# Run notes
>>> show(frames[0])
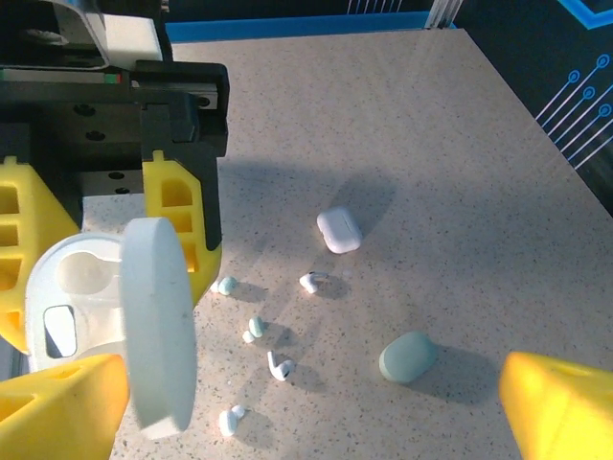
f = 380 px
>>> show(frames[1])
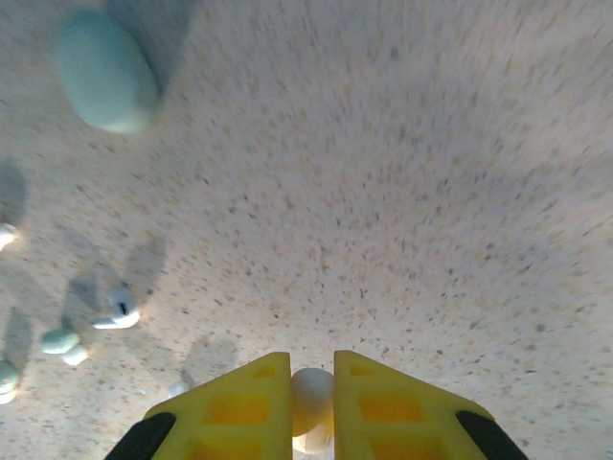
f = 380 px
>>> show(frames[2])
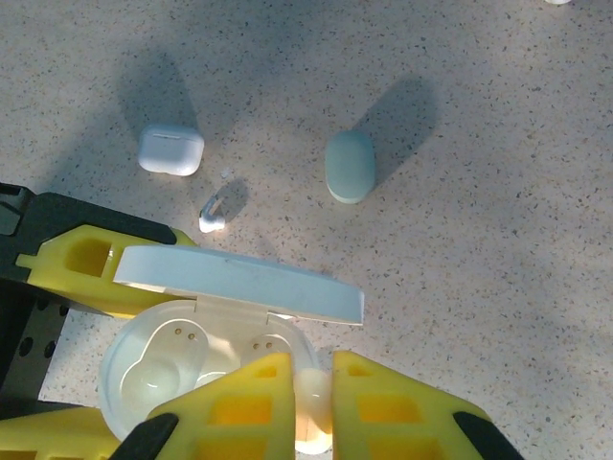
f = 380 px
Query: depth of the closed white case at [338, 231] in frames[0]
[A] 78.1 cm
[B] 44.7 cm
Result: B
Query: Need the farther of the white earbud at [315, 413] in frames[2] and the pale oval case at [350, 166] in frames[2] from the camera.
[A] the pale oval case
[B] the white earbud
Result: A
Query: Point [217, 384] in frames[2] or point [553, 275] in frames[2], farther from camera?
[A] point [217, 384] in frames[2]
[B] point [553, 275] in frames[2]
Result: B
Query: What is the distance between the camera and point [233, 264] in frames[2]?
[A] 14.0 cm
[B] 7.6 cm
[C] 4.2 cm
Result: B
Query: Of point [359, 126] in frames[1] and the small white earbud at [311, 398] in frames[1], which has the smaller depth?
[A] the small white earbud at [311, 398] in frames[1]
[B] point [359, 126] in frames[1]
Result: A
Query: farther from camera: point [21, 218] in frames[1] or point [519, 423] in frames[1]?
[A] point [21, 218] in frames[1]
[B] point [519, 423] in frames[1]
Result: A
